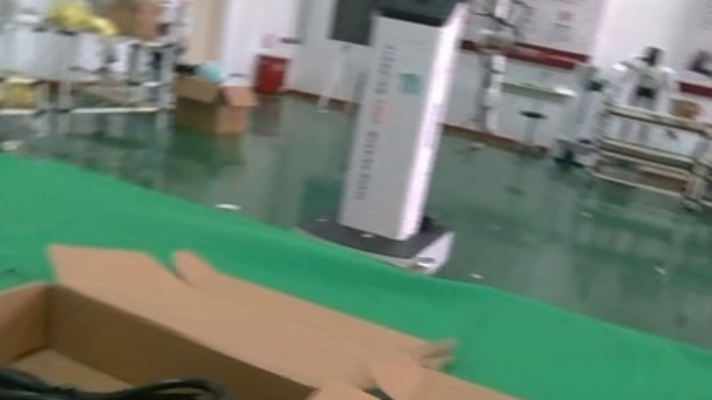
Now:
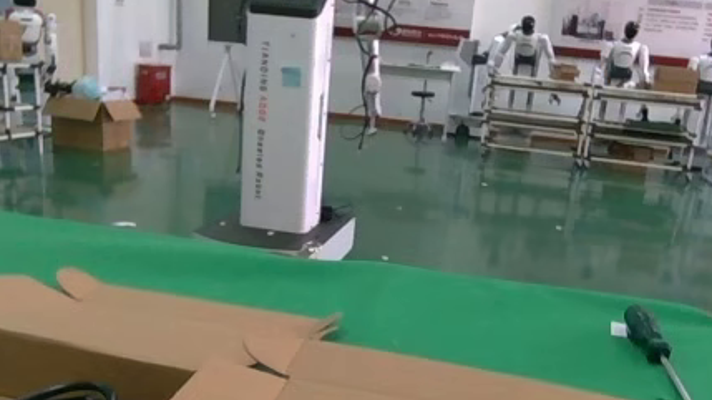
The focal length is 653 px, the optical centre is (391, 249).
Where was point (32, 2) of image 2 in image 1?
out of view
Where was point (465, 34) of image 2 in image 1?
[584, 58]
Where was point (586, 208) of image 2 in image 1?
[690, 253]
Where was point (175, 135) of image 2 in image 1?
[284, 126]
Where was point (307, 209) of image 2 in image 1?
[407, 217]
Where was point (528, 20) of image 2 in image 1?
[653, 51]
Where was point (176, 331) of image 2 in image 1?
[288, 335]
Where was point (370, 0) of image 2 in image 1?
[499, 15]
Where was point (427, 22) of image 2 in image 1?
[547, 43]
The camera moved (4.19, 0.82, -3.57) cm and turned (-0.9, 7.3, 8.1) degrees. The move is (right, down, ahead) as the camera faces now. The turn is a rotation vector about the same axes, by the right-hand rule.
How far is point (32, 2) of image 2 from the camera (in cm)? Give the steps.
Match in image 1: out of view, so can't triangulate
Depth ~ 509.3 cm
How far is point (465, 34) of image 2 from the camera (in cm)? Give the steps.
Match in image 1: (584, 58)
Lens distortion: small
Without the rotation = (584, 58) rotated by (0.9, -7.3, -8.1) degrees = (469, 33)
Disparity in x = 469 - 465 = 4 px, too small to triangulate
Depth ~ 629.5 cm
